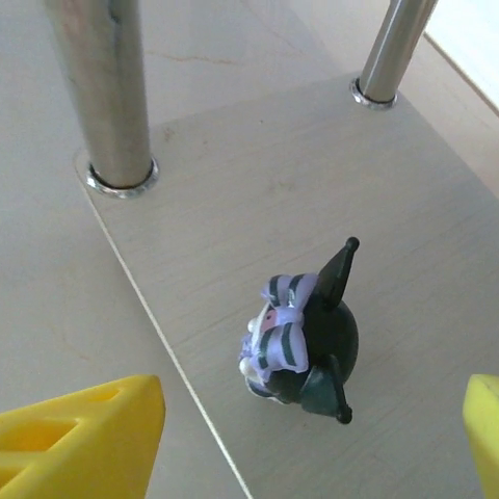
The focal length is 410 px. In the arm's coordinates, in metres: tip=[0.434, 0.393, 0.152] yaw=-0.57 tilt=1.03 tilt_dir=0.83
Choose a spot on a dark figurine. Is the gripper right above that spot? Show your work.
Dark figurine: pixel (297, 358)
Where the gripper would land: (263, 430)
Error right in the image ~ -0.001 m
Error up in the image ~ 0.011 m
Image right, in the arm's axes = (cos(yaw), sin(yaw)) = (cos(-0.57), sin(-0.57)) = (0.842, -0.540)
Image up, in the arm's axes = (-sin(yaw), cos(yaw)) = (0.540, 0.842)
Move = error right * image right + error up * image up = -0.001 * (0.842, -0.540) + 0.011 * (0.540, 0.842) = (0.005, 0.010) m
New position = tip + move = (0.434, 0.393) + (0.005, 0.010) = (0.439, 0.403) m
Distance to move = sqrt(0.005**2 + 0.010**2) = 0.011 m
Lined up (within 0.02 m)? 0.011 < 0.02, so yes
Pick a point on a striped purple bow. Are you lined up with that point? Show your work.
Striped purple bow: pixel (277, 342)
Where the gripper would land: (263, 430)
Error right in the image ~ -0.007 m, ignoring height (the point only appears right of the landing spot because of the viewpoint)
Error up in the image ~ 0.016 m
Image right, in the arm's axes = (cos(yaw), sin(yaw)) = (cos(-0.57), sin(-0.57)) = (0.842, -0.540)
Image up, in the arm's axes = (-sin(yaw), cos(yaw)) = (0.540, 0.842)
Move = error right * image right + error up * image up = -0.007 * (0.842, -0.540) + 0.016 * (0.540, 0.842) = (0.003, 0.017) m
New position = tip + move = (0.434, 0.393) + (0.003, 0.017) = (0.437, 0.410) m
Distance to move = sqrt(0.003**2 + 0.017**2) = 0.017 m
Lined up (within 0.02 m)? 0.017 < 0.02, so yes
